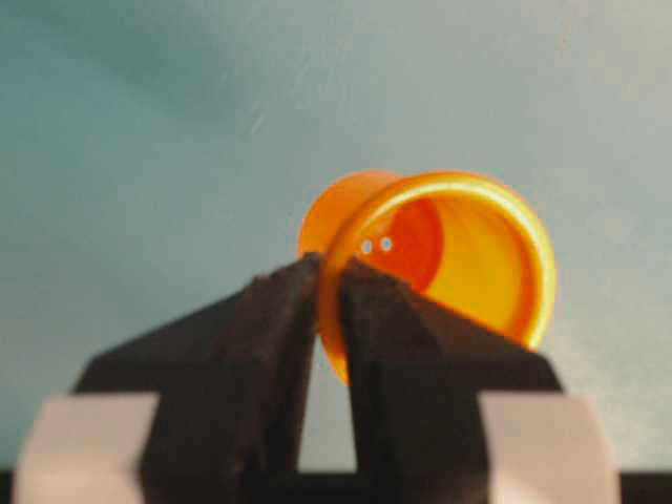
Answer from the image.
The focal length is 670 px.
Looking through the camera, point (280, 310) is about 11.6 cm away.
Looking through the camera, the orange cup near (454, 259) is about 19.3 cm away.
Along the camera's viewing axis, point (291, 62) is 32.3 cm out.
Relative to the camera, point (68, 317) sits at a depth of 32.9 cm.
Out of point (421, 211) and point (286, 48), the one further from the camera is point (286, 48).
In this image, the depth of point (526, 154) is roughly 34.6 cm.
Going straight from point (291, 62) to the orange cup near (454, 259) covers 16.9 cm.
